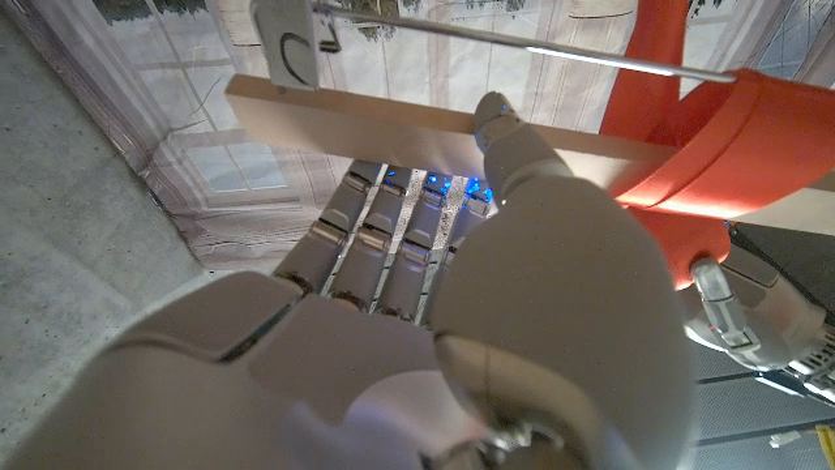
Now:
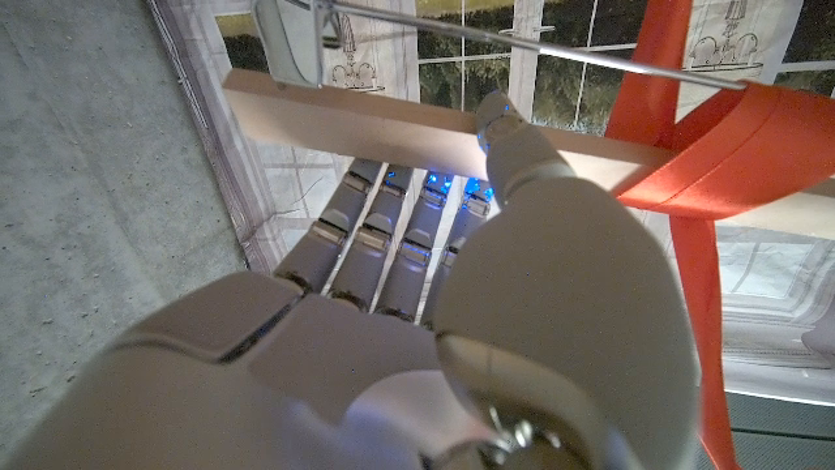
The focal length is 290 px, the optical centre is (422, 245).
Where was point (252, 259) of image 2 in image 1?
[159, 189]
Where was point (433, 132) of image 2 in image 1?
moved
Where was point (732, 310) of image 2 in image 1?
hidden
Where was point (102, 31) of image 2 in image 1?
out of view
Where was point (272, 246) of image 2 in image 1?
[179, 171]
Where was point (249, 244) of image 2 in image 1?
[150, 173]
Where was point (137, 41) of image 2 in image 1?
out of view
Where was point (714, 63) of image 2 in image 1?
out of view
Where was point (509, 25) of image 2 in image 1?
out of view
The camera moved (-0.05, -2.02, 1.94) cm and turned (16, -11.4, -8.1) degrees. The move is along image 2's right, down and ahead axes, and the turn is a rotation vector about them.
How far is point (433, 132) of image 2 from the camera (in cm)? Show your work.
In image 1: it moved, so can't triangulate
Depth by eye: about 12.6 cm
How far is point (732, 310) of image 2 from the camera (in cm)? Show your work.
In image 1: hidden, so can't triangulate
Depth by eye: about 60.1 cm
